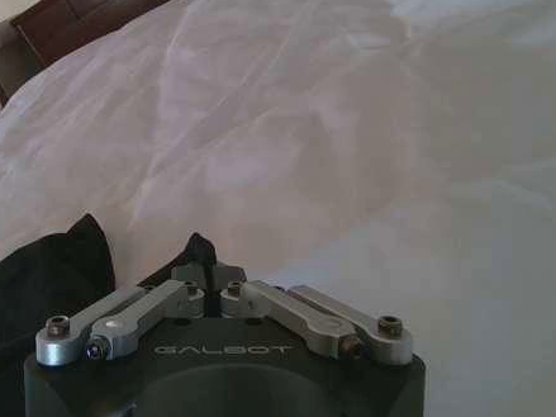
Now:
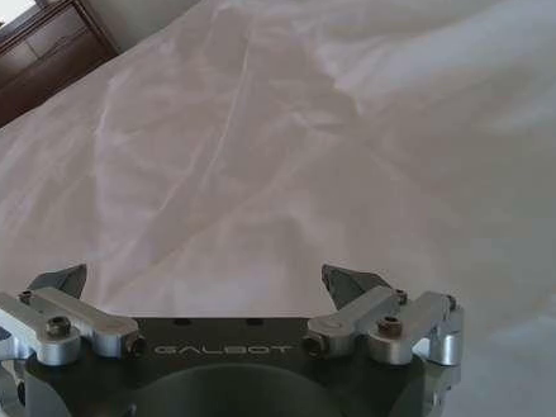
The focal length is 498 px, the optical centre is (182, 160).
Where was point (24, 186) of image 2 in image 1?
[97, 93]
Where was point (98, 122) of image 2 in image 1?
[169, 41]
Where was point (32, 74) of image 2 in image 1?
[116, 1]
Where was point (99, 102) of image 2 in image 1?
[174, 24]
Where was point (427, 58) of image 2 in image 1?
out of view
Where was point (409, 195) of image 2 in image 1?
[419, 93]
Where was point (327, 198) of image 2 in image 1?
[350, 96]
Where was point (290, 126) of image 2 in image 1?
[341, 45]
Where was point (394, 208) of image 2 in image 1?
[403, 103]
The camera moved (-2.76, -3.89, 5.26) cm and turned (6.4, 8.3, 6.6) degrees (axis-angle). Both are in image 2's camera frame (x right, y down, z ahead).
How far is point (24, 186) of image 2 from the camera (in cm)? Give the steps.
Match in image 1: (97, 93)
Lens distortion: small
Corrected for the turn = (97, 93) rotated by (-6.4, -8.3, -6.6) degrees = (17, 162)
Parallax in y = 162 - 186 = -24 px
Pixels from centre = 162 - 160 = 2 px
Depth = (focal length × move down - pixels from centre × move ahead) / parallax = (498 × (-3.89) - 2 × 5.26) / (-24) = (-1937.22 - 10.52) / (-24) = -1947.74 / (-24) = 81.2 cm
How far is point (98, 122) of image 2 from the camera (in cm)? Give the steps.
Match in image 1: (169, 41)
Lens distortion: small
Corrected for the turn = (169, 41) rotated by (-6.4, -8.3, -6.6) degrees = (87, 103)
Parallax in y = 103 - 122 = -19 px
Pixels from centre = 103 - 160 = -57 px
Depth = (focal length × move down - pixels from centre × move ahead) / parallax = (498 × (-3.89) - (-57) × 5.26) / (-19) = (-1937.22 - (-299.82)) / (-19) = -1637.4 / (-19) = 86.2 cm
